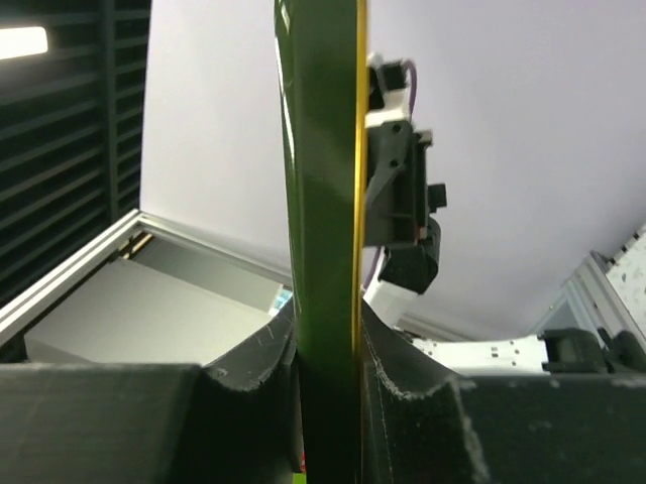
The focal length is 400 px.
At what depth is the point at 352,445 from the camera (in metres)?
0.098

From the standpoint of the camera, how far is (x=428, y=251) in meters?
0.428

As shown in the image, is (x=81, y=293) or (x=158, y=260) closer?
(x=81, y=293)

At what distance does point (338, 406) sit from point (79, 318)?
3.144 meters

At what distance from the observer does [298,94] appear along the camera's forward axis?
2.95 inches

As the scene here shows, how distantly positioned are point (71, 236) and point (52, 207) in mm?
318

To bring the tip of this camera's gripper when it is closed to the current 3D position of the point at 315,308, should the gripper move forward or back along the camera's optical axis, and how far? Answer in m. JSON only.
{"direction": "back", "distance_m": 0.061}

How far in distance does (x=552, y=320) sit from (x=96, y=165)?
2.882m

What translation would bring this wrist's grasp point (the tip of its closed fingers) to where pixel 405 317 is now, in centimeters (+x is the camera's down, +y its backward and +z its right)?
(14.1, -76.4, 17.2)

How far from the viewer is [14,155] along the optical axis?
2.015 m

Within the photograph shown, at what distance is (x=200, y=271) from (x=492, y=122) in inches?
119.18

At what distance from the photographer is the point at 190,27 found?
66.3 cm

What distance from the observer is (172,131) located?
0.773 metres

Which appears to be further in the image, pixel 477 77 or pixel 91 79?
pixel 91 79

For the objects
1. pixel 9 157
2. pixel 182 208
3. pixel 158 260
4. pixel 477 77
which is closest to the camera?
pixel 477 77

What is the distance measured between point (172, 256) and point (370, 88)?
10.834 feet

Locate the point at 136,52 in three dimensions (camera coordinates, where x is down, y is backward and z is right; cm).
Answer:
(-127.8, -256.9, -127.0)

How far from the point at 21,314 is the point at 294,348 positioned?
74.5 cm

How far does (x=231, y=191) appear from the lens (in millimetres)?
821

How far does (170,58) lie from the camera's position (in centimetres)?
69.8

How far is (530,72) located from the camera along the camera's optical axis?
0.608 meters

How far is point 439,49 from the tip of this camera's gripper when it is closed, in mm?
593

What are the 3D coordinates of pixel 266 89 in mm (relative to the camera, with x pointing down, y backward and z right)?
(-279, -695, -112)

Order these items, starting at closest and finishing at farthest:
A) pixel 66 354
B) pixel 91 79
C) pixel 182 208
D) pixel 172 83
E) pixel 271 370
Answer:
1. pixel 271 370
2. pixel 172 83
3. pixel 182 208
4. pixel 91 79
5. pixel 66 354

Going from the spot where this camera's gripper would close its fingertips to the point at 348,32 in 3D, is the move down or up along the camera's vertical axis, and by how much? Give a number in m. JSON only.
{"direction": "up", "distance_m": 0.057}

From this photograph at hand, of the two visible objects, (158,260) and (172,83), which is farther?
(158,260)

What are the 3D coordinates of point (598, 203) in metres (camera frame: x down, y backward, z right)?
(-0.080, -0.699, 0.475)
